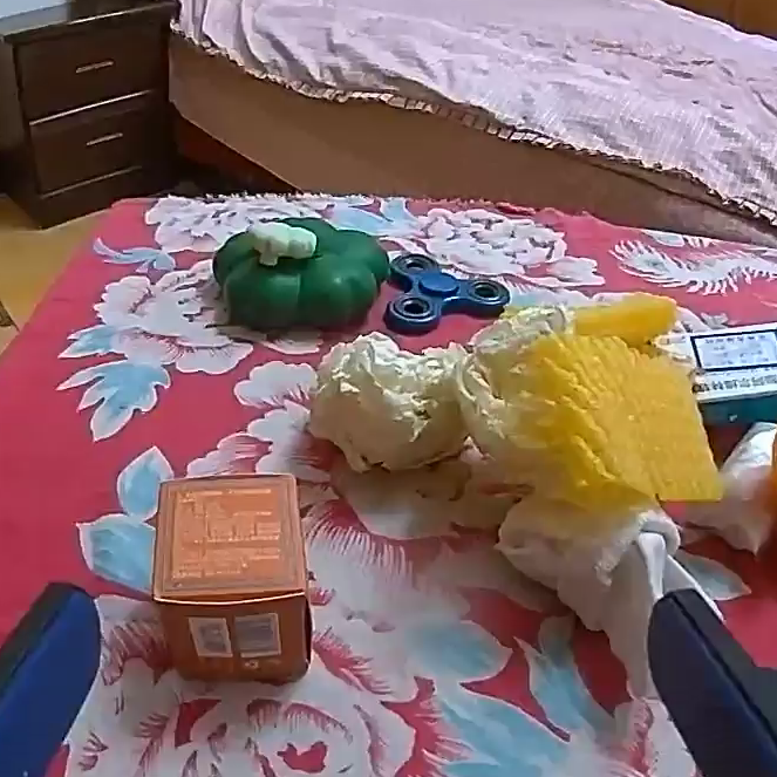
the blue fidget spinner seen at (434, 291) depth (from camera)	38.7 cm.
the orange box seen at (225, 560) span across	4.3 cm.
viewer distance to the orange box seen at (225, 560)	19.9 cm.
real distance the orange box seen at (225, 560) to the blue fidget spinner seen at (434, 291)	22.7 cm.
